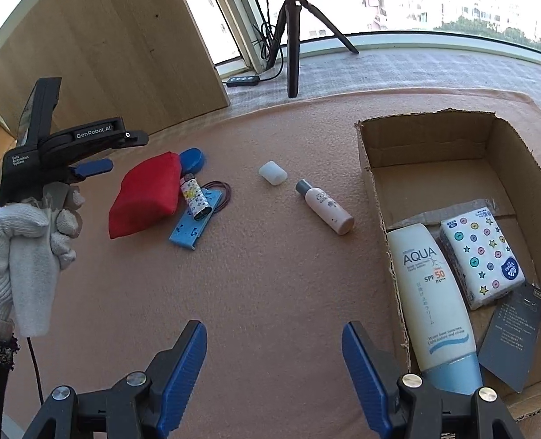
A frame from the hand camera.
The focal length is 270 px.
**Question:** Estimate the distance between the camera and the surface at (x=93, y=186). Reply in plain English.
**Answer:** 46.2 centimetres, roughly.

**Question:** Quick one: depth of the surface at (x=112, y=105)? Reply in plain English.
**Answer:** Roughly 42.8 centimetres.

**Question:** Tell me if the surface at (x=140, y=413) is nearer to the camera than 10 centimetres. True or false?
**Answer:** true

